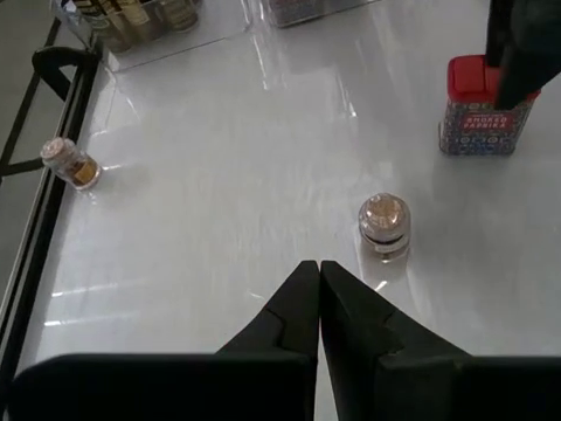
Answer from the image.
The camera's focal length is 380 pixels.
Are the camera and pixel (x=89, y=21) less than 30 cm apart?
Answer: No.
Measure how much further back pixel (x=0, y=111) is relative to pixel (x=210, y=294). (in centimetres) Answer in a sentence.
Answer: How much farther pixel (x=0, y=111) is than pixel (x=210, y=294) from the camera: 181.7 cm.
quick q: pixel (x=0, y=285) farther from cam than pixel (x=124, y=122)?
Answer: Yes.
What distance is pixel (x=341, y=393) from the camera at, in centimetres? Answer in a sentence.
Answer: Judging by eye, pixel (x=341, y=393) is 7.8 cm from the camera.
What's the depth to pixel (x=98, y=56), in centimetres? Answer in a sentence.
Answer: Looking through the camera, pixel (x=98, y=56) is about 57.9 cm away.
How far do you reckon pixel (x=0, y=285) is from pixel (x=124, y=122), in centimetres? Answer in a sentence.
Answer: Pixel (x=124, y=122) lies at a distance from pixel (x=0, y=285) of about 145.3 cm.
